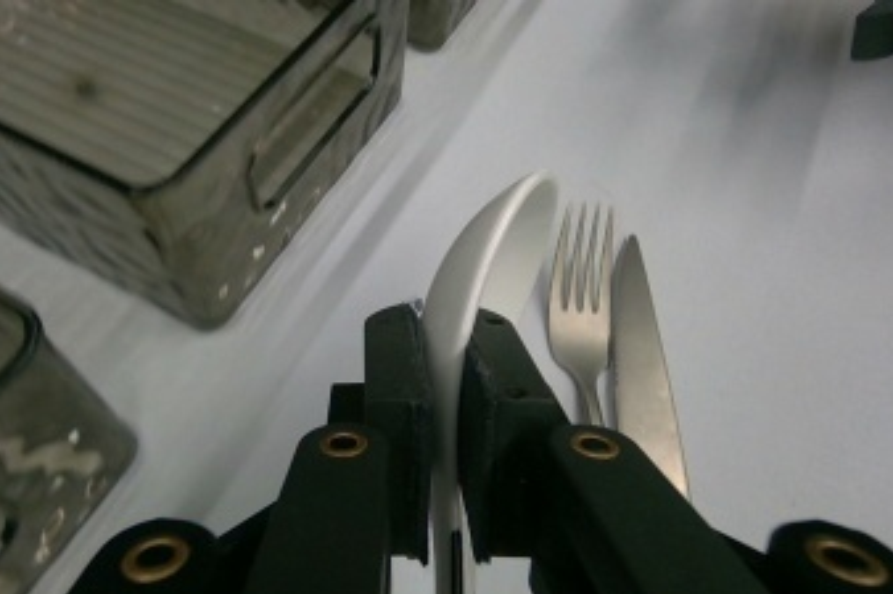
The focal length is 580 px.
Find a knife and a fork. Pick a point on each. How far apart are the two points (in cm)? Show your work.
Knife: at (640, 384), depth ≈ 20.3 cm
Fork: at (574, 307), depth ≈ 21.9 cm
Difference in the image plane ≈ 3.3 cm
Depth difference = 21.9 - 20.3 = 1.6 cm
Distance = √(difference in the image plane² + depth difference²) = √(3.3² + 1.6²) = 3.7 cm
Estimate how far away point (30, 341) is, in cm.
12.2
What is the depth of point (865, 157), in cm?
26.6
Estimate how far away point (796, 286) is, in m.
0.229
